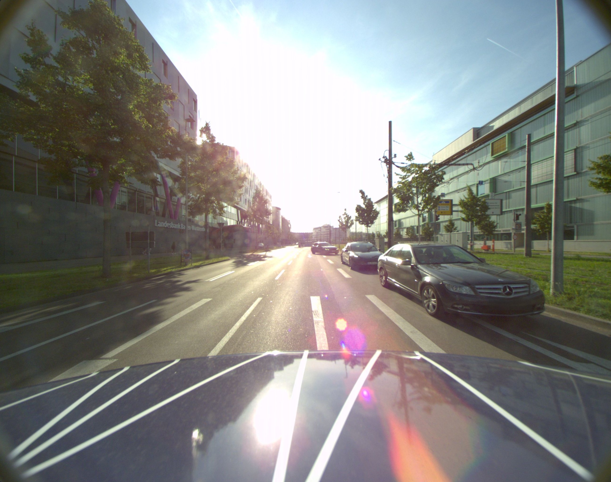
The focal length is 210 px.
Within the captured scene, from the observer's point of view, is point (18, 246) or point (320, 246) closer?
point (18, 246)

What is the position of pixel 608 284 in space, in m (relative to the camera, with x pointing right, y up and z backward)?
(9.80, -1.34, -6.96)

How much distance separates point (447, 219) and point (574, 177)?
27.5 metres

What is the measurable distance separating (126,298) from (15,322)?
7.20ft

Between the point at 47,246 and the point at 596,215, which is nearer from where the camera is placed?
the point at 47,246

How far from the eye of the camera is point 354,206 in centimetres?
2187

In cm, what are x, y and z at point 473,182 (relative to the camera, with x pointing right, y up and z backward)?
(3783, 1366, -4858)

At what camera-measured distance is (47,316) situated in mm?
5393

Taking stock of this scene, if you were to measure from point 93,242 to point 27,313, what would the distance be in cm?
1900

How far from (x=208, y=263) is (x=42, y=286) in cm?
849

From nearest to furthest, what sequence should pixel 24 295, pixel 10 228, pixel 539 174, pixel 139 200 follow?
pixel 24 295 < pixel 10 228 < pixel 139 200 < pixel 539 174

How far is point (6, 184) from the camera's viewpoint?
15.5 metres

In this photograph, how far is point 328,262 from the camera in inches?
635

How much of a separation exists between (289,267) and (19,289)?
1121 cm

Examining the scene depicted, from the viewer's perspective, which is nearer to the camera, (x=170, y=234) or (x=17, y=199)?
(x=17, y=199)

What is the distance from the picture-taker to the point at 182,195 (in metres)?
18.1

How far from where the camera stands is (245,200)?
66962 mm

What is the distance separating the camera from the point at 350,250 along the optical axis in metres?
12.1

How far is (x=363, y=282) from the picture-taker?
8516mm

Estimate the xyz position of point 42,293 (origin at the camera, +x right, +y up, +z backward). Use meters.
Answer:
(-9.07, -1.72, -7.36)

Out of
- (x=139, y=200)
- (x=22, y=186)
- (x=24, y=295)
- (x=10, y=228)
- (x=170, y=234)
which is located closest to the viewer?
(x=24, y=295)

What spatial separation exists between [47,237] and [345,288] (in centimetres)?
2297

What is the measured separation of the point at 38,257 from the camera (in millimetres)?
15787
